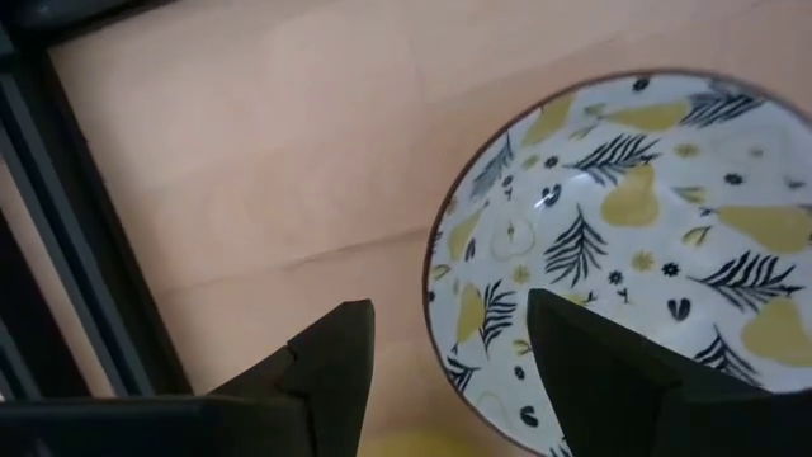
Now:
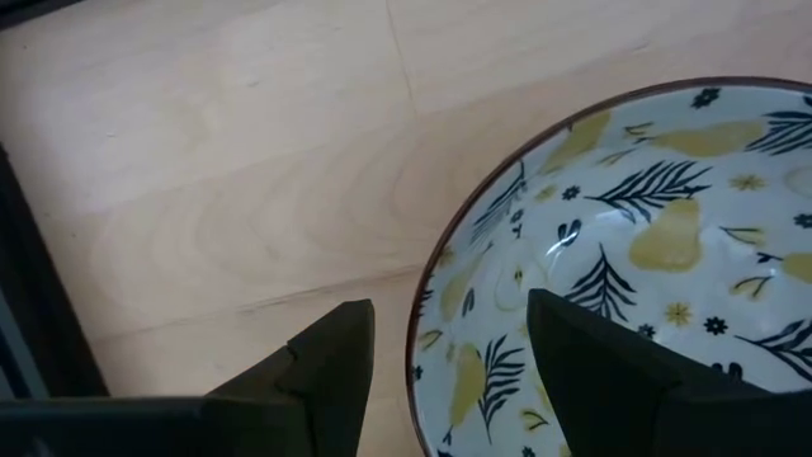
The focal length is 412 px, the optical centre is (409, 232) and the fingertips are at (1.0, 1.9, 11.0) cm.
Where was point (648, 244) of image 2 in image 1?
[616, 204]
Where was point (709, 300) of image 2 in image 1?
[665, 248]
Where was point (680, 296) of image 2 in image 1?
[642, 246]
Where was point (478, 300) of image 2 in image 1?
[478, 249]
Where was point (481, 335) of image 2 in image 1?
[481, 278]
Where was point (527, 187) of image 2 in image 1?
[513, 156]
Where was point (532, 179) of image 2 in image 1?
[517, 150]
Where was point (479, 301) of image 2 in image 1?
[479, 250]
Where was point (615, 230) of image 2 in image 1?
[588, 191]
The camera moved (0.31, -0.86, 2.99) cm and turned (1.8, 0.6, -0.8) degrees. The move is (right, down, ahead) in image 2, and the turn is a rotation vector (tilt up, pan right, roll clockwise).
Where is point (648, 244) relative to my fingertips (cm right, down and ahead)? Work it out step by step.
In image 1: (616, 204)
Lens distortion: small
With the camera's turn undone = (616, 204) rotated by (-1.8, -0.6, 0.8) degrees = (611, 220)
Parallax in x = 611 - 648 = -37 px
Pixels from centre = 611 - 409 = 202 px
Depth = (focal length * move right - pixels from centre * move ahead) / parallax = (412 * 0.31 - 202 * 2.99) / (-37) = (127.72 - 603.98) / (-37) = -476.26 / (-37) = 12.9 cm
Right of the camera = (x - centre x) * depth / focal length = (648 - 409) * 12.9 / 412 = 7.5 cm
Down from the camera = (y - centre y) * depth / focal length = (244 - 232) * 12.9 / 412 = 0.4 cm
Offset = (right, down, depth) - fingertips = (7.5, 0.4, 12.9) - (1.0, 1.9, 11.0) = (6.5, -1.5, 1.9) cm
Would the fingertips close on that exact spot? no
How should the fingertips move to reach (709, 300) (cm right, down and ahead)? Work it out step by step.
In image 1: (665, 248)
Lens distortion: small
With the camera's turn undone = (665, 248) rotated by (-1.8, -0.6, 0.8) degrees = (659, 264)
Parallax in x = 659 - 709 = -50 px
Pixels from centre = 659 - 409 = 250 px
Depth = (focal length * move right - pixels from centre * move ahead) / parallax = (412 * 0.31 - 250 * 2.99) / (-50) = (127.72 - 747.5) / (-50) = -619.78 / (-50) = 12.4 cm
Right of the camera ~ 9.2 cm
Down from the camera ~ 2.1 cm
Offset = (right, down, depth) - fingertips = (9.2, 2.1, 12.4) - (1.0, 1.9, 11.0) = (8.2, 0.2, 1.4) cm
Would the fingertips close on that exact spot? no
